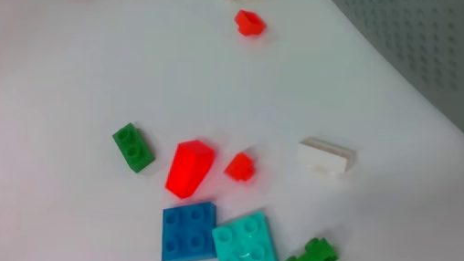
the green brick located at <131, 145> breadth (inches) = 0.7
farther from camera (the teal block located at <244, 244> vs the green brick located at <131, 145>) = green brick
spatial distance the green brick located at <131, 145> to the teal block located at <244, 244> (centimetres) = 10.5
